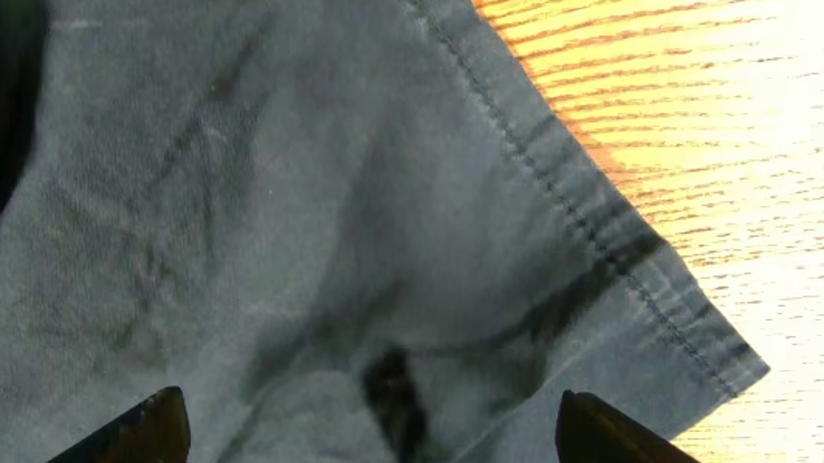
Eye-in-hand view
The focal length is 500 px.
Prompt: What's the approach-axis offset to the cloth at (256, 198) from the fingertips?
Response: 0.036 metres

Prompt: is the cloth on the gripper's right side
Write 1 for yes and 0 for no.
Response: 0

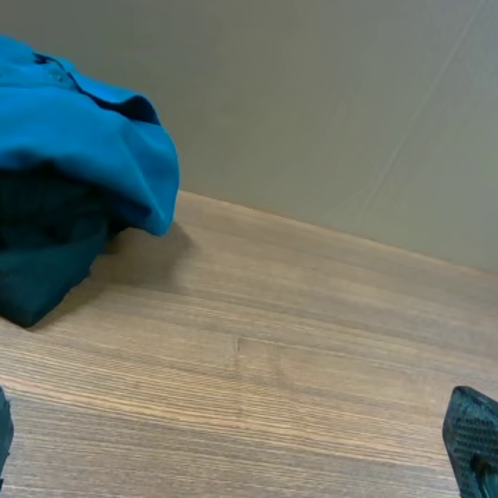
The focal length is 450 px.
Prompt: What's the approach-axis offset to the cloth at (2, 234) from the fingertips?
Response: 0.223 metres

Prompt: is the cloth at (2, 234) on the gripper's right side
Write 1 for yes and 0 for no.
Response: 0

